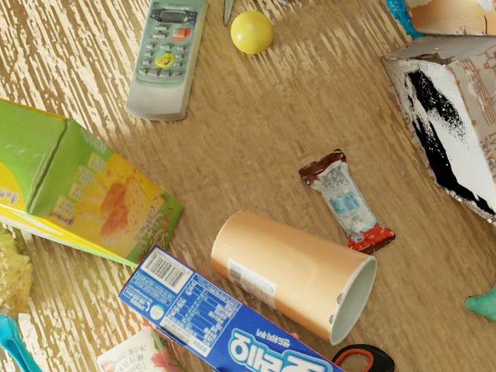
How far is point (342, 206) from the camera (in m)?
0.584
